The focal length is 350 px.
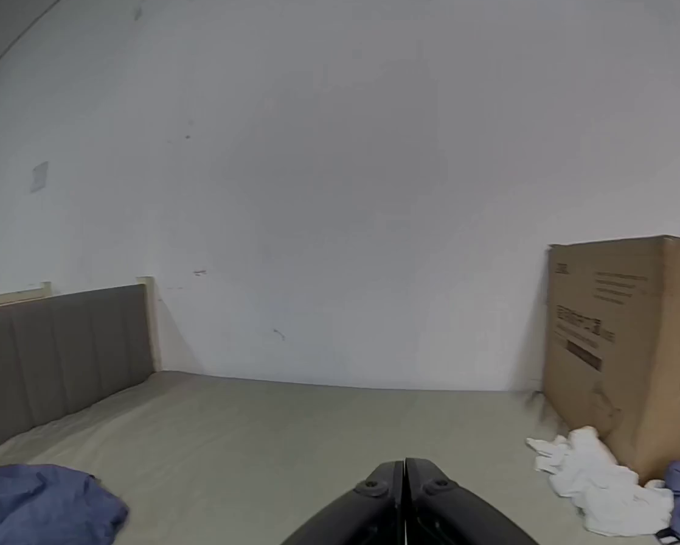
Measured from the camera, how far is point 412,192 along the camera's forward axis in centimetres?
108.8

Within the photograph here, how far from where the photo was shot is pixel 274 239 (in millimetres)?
1215

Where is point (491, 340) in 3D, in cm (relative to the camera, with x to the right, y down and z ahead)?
(49.0, 21.7, 103.7)

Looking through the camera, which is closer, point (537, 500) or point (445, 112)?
point (537, 500)

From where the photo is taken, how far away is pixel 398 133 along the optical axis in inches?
43.03

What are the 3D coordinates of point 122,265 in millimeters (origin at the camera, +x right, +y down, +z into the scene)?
(-998, -56, 1409)

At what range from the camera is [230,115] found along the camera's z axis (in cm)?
124.9

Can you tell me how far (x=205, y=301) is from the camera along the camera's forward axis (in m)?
1.297

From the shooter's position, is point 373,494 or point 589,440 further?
point 589,440

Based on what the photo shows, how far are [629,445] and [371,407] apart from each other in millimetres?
690

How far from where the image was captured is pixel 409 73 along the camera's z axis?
107.4 centimetres

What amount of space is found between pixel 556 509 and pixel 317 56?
150.0 centimetres

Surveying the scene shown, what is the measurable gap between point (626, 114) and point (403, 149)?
0.840m

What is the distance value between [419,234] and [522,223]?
1.105 feet

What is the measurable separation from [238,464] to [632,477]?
79.1 centimetres

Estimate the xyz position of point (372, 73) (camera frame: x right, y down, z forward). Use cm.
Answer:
(8.4, -70.6, 110.7)

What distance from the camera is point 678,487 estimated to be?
29.1cm

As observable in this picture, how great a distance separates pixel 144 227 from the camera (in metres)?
1.368

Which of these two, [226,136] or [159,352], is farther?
[159,352]

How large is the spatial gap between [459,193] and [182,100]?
3.950 ft

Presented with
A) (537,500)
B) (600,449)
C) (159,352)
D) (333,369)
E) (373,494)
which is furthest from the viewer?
(159,352)

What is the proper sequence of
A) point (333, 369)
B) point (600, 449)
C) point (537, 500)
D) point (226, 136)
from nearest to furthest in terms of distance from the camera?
point (537, 500) → point (600, 449) → point (333, 369) → point (226, 136)

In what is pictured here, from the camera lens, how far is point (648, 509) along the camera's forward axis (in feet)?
0.996
